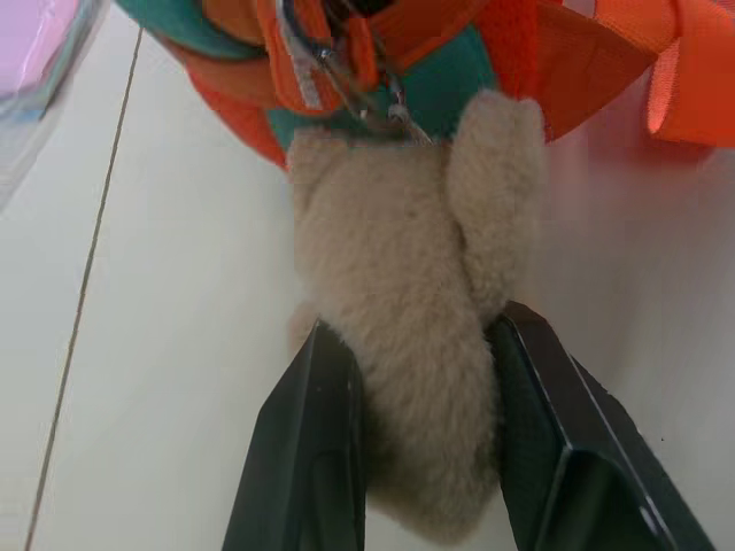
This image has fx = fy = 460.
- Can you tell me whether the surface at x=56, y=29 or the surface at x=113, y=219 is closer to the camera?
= surface at x=113, y=219
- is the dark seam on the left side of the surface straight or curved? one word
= Straight
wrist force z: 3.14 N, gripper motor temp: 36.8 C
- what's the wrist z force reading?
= The wrist z force reads 3.14 N.
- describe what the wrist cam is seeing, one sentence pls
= A black two-fingered gripper is around a fuzzy beige plush item on a white surface, with orange and teal fabric and some metal clips at the top.
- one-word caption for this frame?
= Grasping
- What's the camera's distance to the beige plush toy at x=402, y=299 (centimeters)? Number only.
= 6.9
